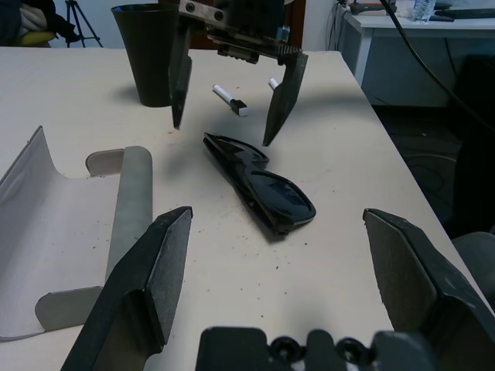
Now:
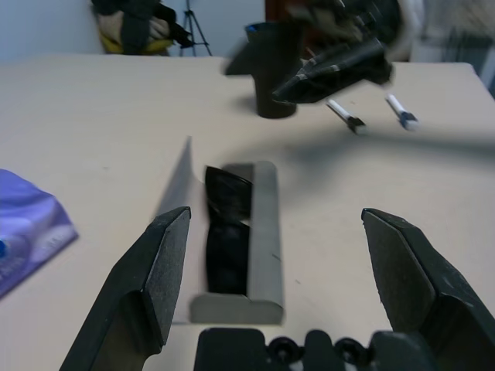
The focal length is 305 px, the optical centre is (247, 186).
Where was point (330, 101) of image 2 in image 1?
[215, 86]
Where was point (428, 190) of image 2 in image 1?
[300, 160]
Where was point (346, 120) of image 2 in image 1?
[229, 103]
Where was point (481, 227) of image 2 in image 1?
[342, 187]
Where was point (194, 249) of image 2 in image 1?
[54, 248]
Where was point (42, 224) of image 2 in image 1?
out of view
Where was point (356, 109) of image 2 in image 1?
[241, 93]
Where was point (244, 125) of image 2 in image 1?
[124, 115]
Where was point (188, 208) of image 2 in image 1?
on the gripper
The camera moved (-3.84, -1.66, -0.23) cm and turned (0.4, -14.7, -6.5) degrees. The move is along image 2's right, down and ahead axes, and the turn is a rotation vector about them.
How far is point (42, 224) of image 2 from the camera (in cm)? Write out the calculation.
Same point in image 1: out of view, so can't triangulate
Depth by eye ≈ 22.2 cm
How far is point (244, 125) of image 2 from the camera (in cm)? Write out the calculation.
Same point in image 1: (124, 115)
Lens distortion: small
With the camera's turn undone = (124, 115) rotated by (-0.4, 14.7, 6.5) degrees = (216, 113)
Disparity in x = 216 − 244 = -28 px
Pixels from centre = 216 − 247 = -31 px
Depth = (focal length × move right − pixels from centre × move ahead) ÷ disparity = (305 × (-3.84) − (-31) × (-0.23)) ÷ (-28) = (-1171.2 − 7.13) ÷ (-28) = -1178.33 ÷ (-28) = 42.1 cm
